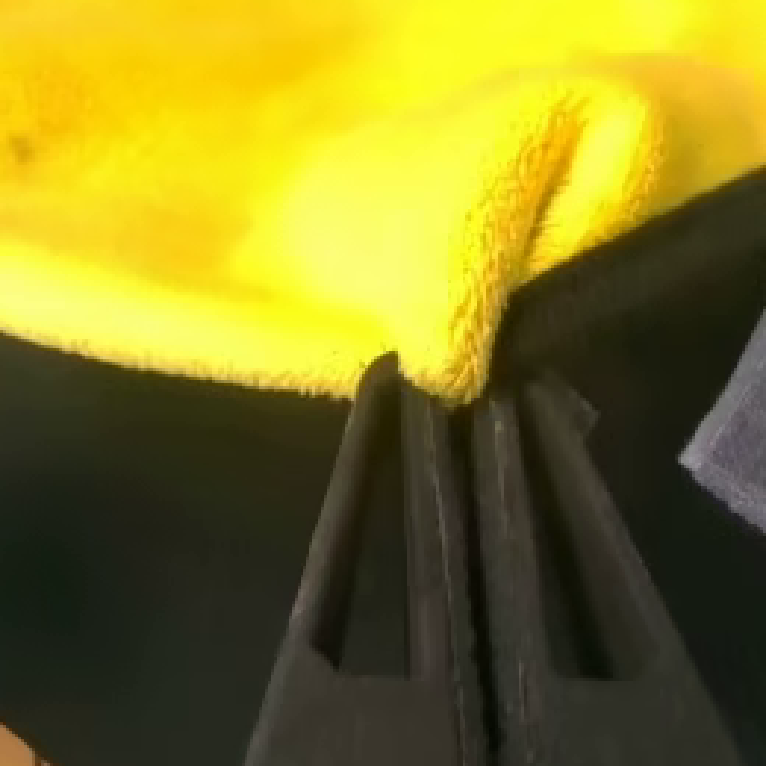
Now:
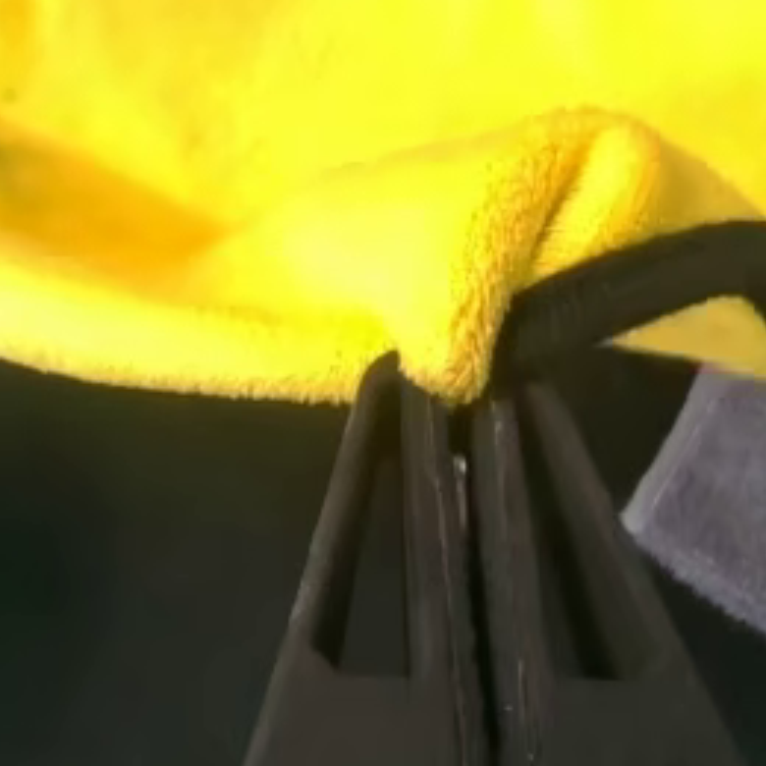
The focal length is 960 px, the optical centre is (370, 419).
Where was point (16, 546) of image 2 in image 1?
[121, 483]
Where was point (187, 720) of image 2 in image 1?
[275, 639]
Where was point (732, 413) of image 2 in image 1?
out of view
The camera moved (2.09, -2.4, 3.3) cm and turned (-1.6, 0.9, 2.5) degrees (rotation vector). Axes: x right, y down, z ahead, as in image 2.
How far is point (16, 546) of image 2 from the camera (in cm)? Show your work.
Same point in image 1: (121, 483)
Lens distortion: small
Without the rotation = (121, 483) rotated by (1.6, -0.9, -2.5) degrees = (108, 467)
Disparity in x = 108 - 16 = 92 px
Pixels from centre = 108 - 370 = -262 px
Depth = (focal length * move right - pixels from centre * move ahead) / disparity = (960 * 2.09 - (-262) * 3.3) / 92 = (2006.4 - (-864.6)) / 92 = 2871 / 92 = 31.2 cm
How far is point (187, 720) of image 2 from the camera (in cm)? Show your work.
Same point in image 1: (275, 639)
Lens distortion: small
Without the rotation = (275, 639) rotated by (1.6, -0.9, -2.5) degrees = (269, 616)
Disparity in y = 616 - 720 = -104 px
Pixels from centre = 616 - 419 = 197 px
Depth = (focal length * move down - pixels from centre * move ahead) / disparity = (960 * (-2.4) - 197 * 3.3) / (-104) = (-2304 - 650.1) / (-104) = -2954.1 / (-104) = 28.4 cm
